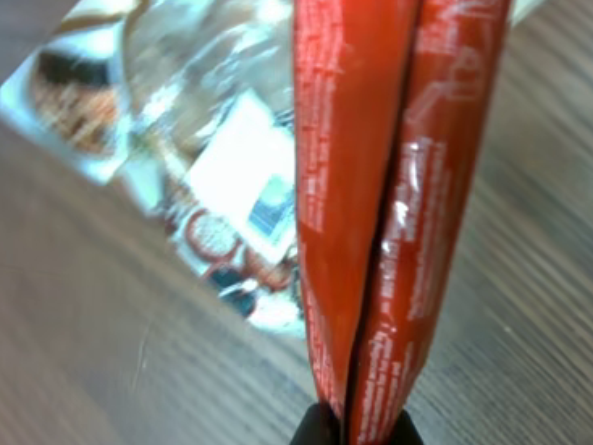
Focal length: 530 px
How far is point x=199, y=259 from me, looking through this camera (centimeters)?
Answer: Around 19.8 centimeters.
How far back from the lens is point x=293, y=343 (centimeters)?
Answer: 20.9 centimeters from the camera.
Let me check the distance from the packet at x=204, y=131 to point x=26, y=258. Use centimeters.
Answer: ~13.9 centimeters
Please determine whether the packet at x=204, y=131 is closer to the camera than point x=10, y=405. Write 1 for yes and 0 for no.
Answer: 1
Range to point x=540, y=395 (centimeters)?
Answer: Close to 16.8 centimeters.
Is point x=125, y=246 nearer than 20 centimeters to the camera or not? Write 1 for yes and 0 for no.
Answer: 0
